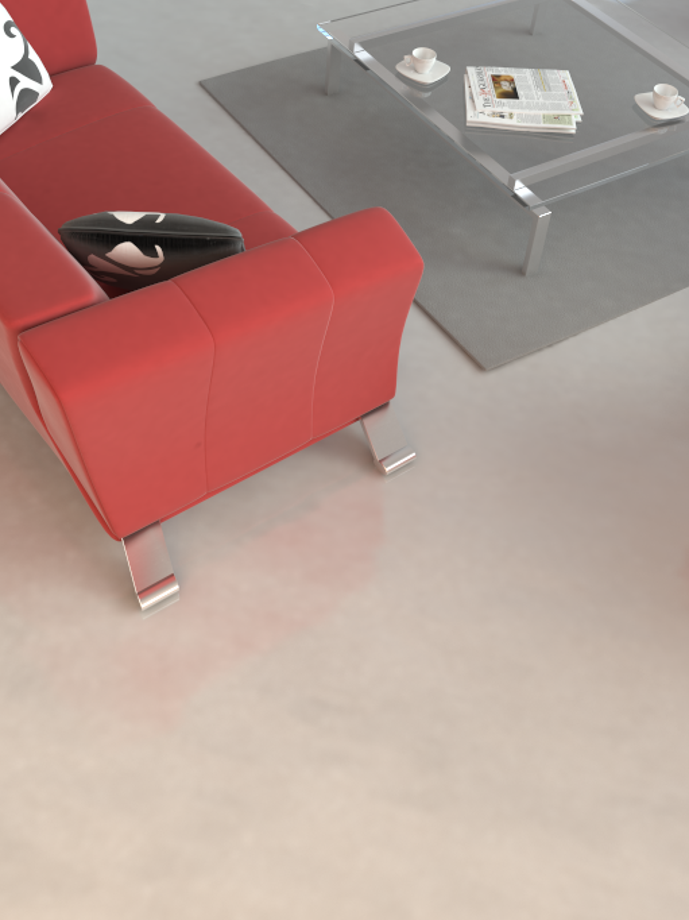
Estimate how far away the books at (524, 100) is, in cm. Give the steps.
Edge pixels: (465, 97), (579, 103)
Real span ≈ 36.3 cm
Apparent span = √((579 − 465)² + (103 − 97)²) = 114 px
Focal length ≈ 1200 px
Depth = focal length × real span ÷ apparent span = 1200 × 36.3 ÷ 114 = 382.1 cm
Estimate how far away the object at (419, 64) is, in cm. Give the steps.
Edge pixels: (413, 49), (442, 79)
Real span ≈ 13.5 cm
Apparent span = √((442 − 413)² + (79 − 49)²) = 42 px
Depth = focal length × real span ÷ apparent span = 1200 × 13.5 ÷ 42 = 385.7 cm
